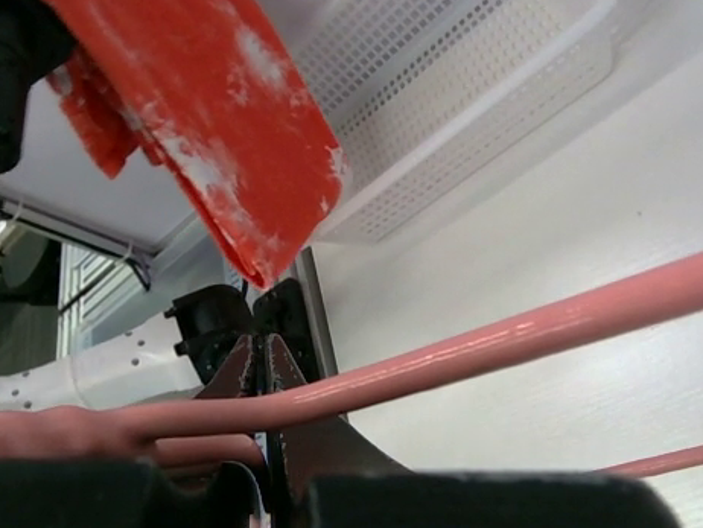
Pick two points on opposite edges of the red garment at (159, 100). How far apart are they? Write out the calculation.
Actual size ≈ 19.6 cm
Endpoints: (84, 145), (274, 33)
Size in the image = √((274 − 84)² + (145 − 33)²) = 221 px
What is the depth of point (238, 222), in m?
0.46
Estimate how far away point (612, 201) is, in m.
0.45
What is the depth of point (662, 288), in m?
0.07
